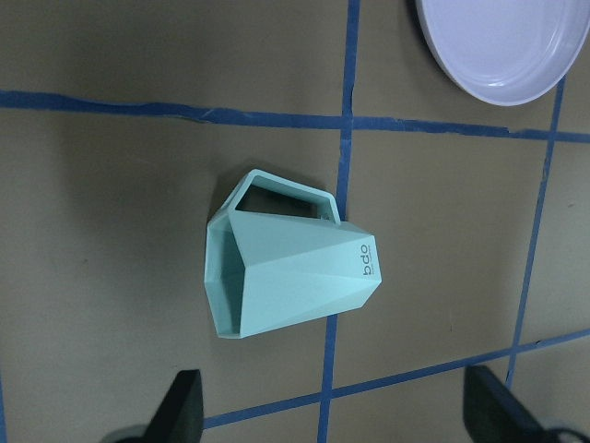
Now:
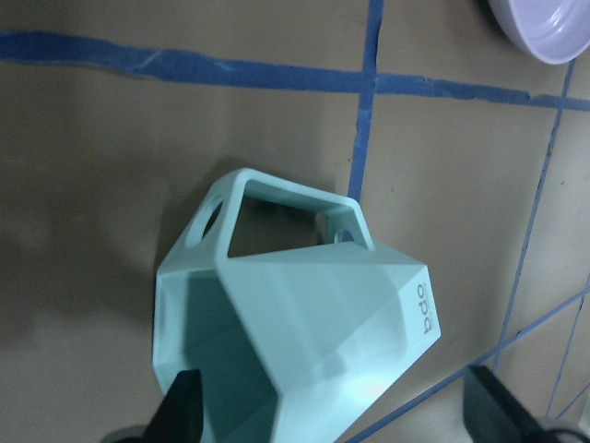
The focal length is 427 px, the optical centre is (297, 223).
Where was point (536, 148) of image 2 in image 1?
[526, 172]
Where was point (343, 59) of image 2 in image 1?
[327, 108]
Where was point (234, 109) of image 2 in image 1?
[254, 138]
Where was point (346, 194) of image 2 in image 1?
[332, 192]
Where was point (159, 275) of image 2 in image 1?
[208, 226]
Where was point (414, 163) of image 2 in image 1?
[392, 177]
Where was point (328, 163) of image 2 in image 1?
[319, 173]
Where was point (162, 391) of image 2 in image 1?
[208, 301]
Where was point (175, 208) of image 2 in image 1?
[219, 191]
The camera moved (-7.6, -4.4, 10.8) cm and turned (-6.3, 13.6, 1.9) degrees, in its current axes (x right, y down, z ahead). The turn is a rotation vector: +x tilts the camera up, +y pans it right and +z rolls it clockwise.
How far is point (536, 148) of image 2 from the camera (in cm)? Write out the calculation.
Same point in image 1: (526, 172)
Lens distortion: small
Corrected for the turn = (526, 172) rotated by (6.3, -13.6, -1.9) degrees = (409, 125)
Parallax in x = 409 − 536 = -127 px
Pixels from centre = 409 − 297 = 112 px
Depth = (focal length × move right − pixels from centre × move ahead) ÷ parallax = (427 × (-7.6) − 112 × 10.8) ÷ (-127) = (-3245.2 − 1209.6) ÷ (-127) = -4454.8 ÷ (-127) = 35.1 cm
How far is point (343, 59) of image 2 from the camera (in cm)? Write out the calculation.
Same point in image 1: (327, 108)
Lens distortion: small
Corrected for the turn = (327, 108) rotated by (6.3, -13.6, -1.9) degrees = (219, 55)
Parallax in x = 219 − 343 = -124 px
Pixels from centre = 219 − 297 = -78 px
Depth = (focal length × move right − pixels from centre × move ahead) ÷ parallax = (427 × (-7.6) − (-78) × 10.8) ÷ (-124) = (-3245.2 − (-842.4)) ÷ (-124) = -2402.8 ÷ (-124) = 19.4 cm
